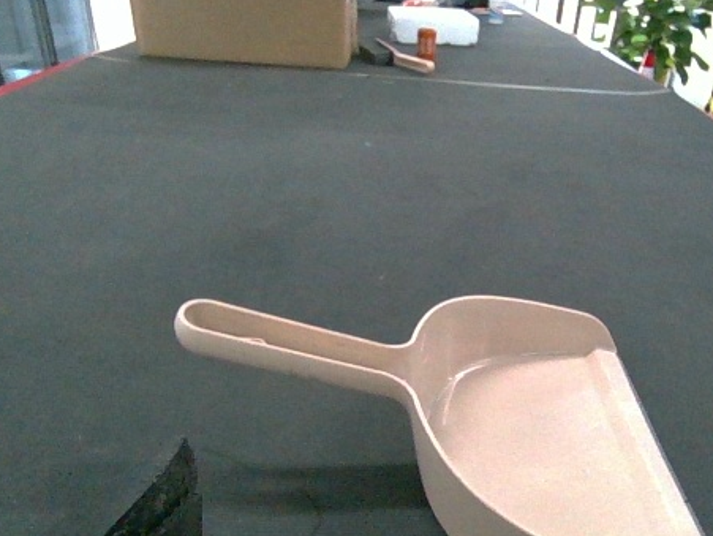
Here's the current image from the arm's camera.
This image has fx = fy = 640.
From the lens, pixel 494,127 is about 42.2 inches away.
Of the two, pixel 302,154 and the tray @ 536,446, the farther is pixel 302,154.
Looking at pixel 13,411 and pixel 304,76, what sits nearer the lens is pixel 13,411.
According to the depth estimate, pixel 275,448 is 15.0 inches from the camera.
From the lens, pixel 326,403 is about 16.4 inches away.
